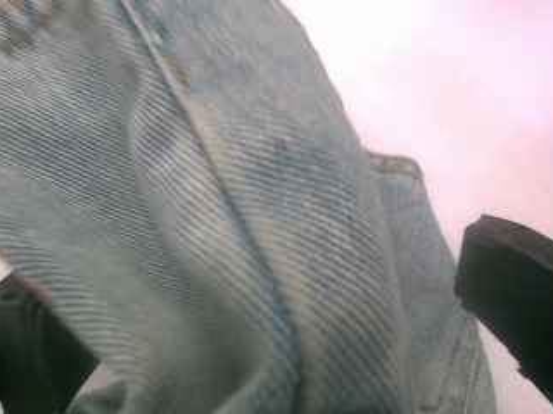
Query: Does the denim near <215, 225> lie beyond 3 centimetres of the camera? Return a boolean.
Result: true
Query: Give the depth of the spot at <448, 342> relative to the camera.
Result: 12.5 centimetres
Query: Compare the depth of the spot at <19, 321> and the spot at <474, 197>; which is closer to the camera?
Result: the spot at <19, 321>
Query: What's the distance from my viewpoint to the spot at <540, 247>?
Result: 7.1 centimetres
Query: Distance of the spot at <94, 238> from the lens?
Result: 6.9 centimetres
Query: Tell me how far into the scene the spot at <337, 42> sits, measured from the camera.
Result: 28.2 centimetres
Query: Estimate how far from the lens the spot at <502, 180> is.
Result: 21.6 centimetres
